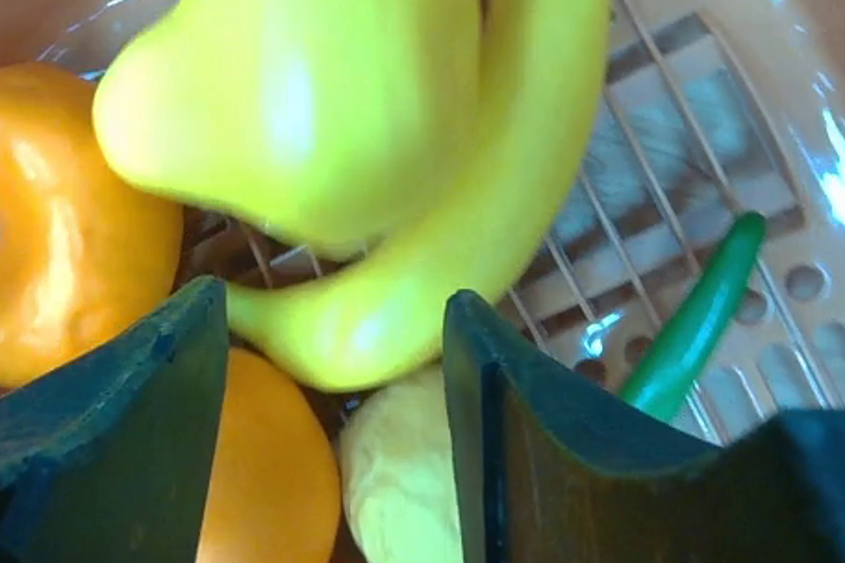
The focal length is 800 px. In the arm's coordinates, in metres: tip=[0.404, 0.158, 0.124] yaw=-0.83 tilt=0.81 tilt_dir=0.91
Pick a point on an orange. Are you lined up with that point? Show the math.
Orange: at (23, 226)
Where the gripper would land, going straight down: (375, 264)
Gap right in the picture ≈ -0.083 m
Gap up in the picture ≈ 0.010 m
Picture right, in the arm's axes = (cos(yaw), sin(yaw)) = (cos(-0.83), sin(-0.83)) = (0.675, -0.738)
Picture up, in the arm's axes = (-sin(yaw), cos(yaw)) = (0.738, 0.675)
Move = gap right * picture right + gap up * picture up = -0.083 * (0.675, -0.738) + 0.010 * (0.738, 0.675) = (-0.049, 0.068) m
Goal = tip + move = (0.404, 0.158) + (-0.049, 0.068) = (0.355, 0.226) m
Distance to move = sqrt((-0.049)^2 + 0.068^2) = 0.084 m
Lined up (within 0.02 m)? 0.084 >= 0.02, so no
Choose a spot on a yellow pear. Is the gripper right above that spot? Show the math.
Yellow pear: at (312, 60)
Where the gripper would land, going straight down: (375, 264)
Gap right in the picture ≈ -0.003 m
Gap up in the picture ≈ 0.044 m
Picture right, in the arm's axes = (cos(yaw), sin(yaw)) = (cos(-0.83), sin(-0.83)) = (0.675, -0.738)
Picture up, in the arm's axes = (-sin(yaw), cos(yaw)) = (0.738, 0.675)
Move = gap right * picture right + gap up * picture up = -0.003 * (0.675, -0.738) + 0.044 * (0.738, 0.675) = (0.030, 0.032) m
Goal = tip + move = (0.404, 0.158) + (0.030, 0.032) = (0.434, 0.190) m
Distance to move = sqrt(0.030^2 + 0.032^2) = 0.044 m
Lined up (within 0.02 m)? 0.044 >= 0.02, so no
